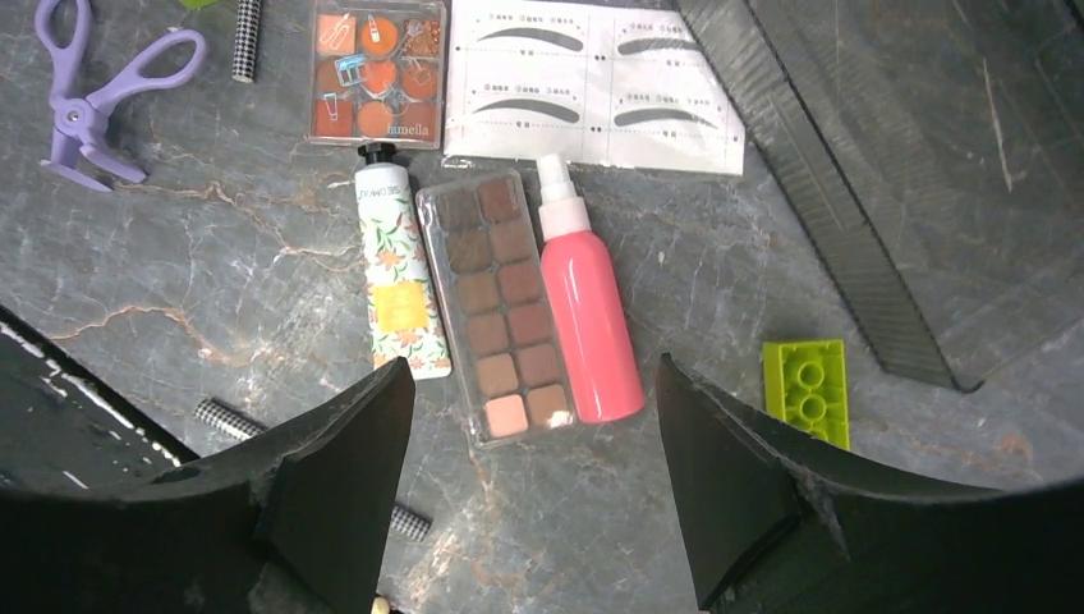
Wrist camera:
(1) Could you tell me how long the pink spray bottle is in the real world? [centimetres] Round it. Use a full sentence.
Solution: The estimate for the length of the pink spray bottle is 12 centimeters.
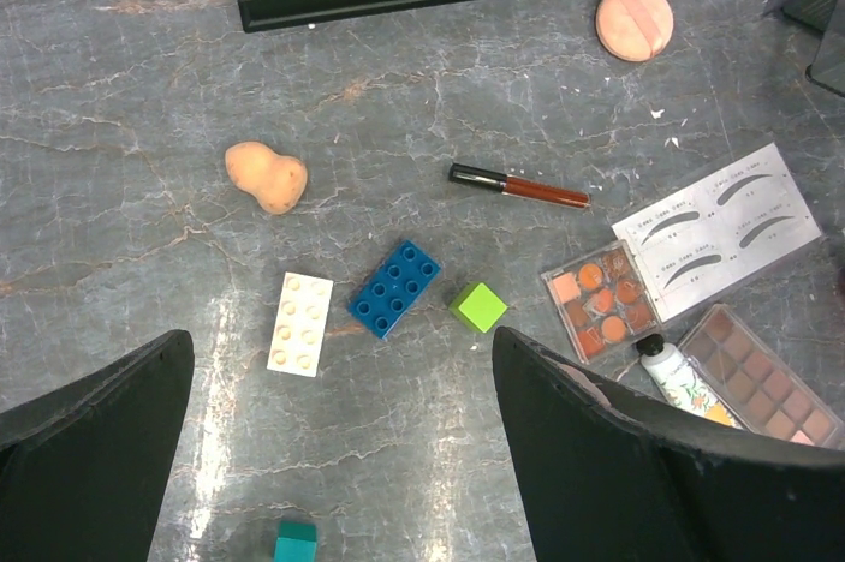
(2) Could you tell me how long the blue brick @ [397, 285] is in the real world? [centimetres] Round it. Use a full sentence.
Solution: The estimate for the length of the blue brick @ [397, 285] is 6 centimeters.
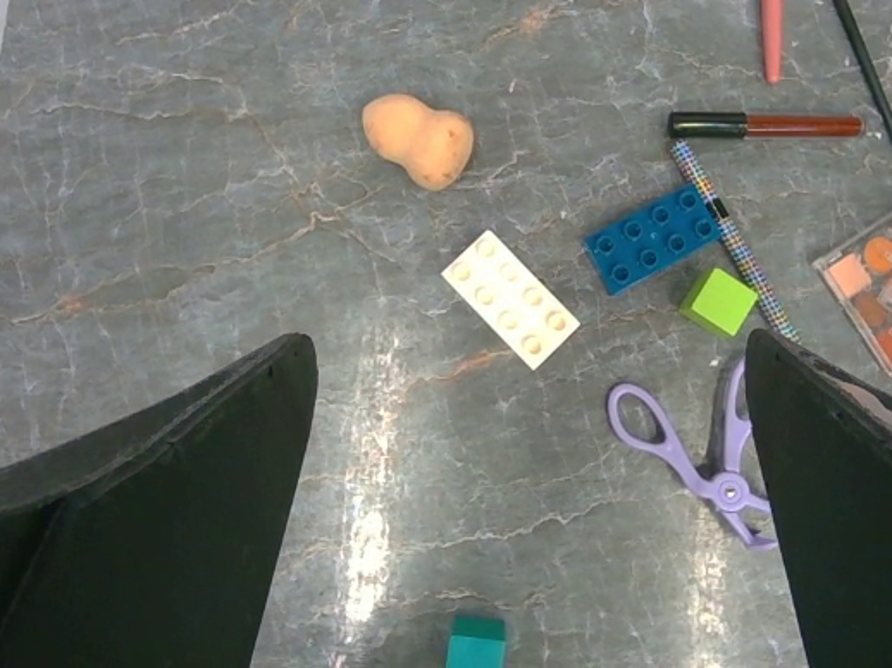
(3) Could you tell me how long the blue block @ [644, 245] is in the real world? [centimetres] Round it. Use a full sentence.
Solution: The estimate for the length of the blue block @ [644, 245] is 6 centimeters.
